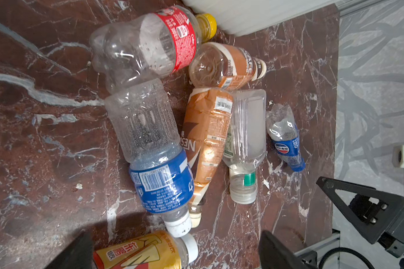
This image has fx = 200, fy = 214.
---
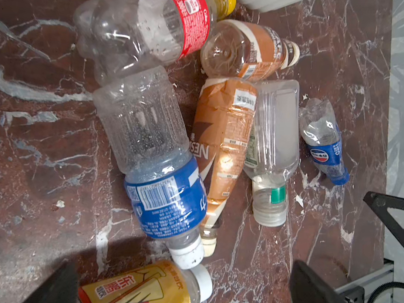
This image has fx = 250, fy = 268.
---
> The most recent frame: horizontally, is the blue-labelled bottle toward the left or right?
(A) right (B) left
(B)
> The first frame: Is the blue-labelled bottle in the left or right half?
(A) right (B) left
(B)
